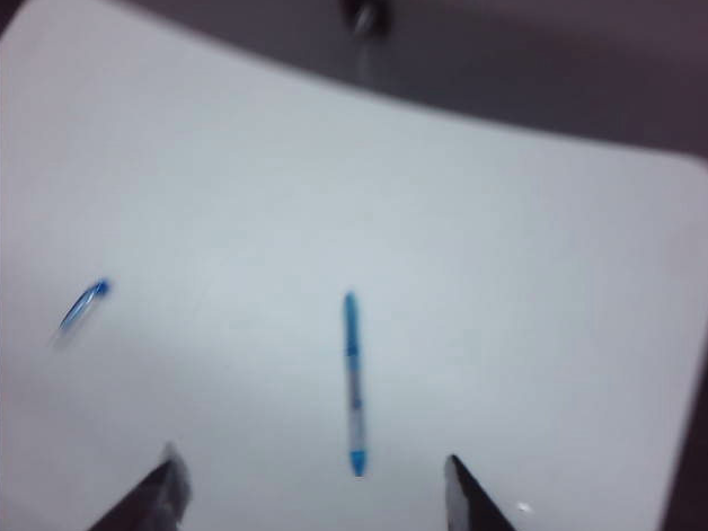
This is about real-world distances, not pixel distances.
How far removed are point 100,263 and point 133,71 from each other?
7.54 inches

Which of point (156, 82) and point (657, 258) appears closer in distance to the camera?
point (657, 258)

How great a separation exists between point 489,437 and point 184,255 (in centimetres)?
28.5

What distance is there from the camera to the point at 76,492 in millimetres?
395

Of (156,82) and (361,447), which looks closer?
(361,447)

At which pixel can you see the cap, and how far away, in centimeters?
(83, 307), 43.9 centimeters

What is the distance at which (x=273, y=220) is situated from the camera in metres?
0.436

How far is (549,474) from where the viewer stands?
351 mm

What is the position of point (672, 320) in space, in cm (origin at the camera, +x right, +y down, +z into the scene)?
(22.8, 3.9, 36.5)

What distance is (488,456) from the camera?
360 mm

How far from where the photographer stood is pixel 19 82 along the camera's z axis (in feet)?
1.694

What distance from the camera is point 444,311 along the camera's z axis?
39.3cm

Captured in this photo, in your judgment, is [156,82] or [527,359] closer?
[527,359]

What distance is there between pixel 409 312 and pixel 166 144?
27.1 cm

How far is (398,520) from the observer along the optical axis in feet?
1.170

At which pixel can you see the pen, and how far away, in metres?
[352, 386], 0.388 metres

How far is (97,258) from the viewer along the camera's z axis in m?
0.451

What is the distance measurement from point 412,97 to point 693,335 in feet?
0.939

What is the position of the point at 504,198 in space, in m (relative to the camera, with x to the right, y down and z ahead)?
(0.120, -0.053, 0.409)
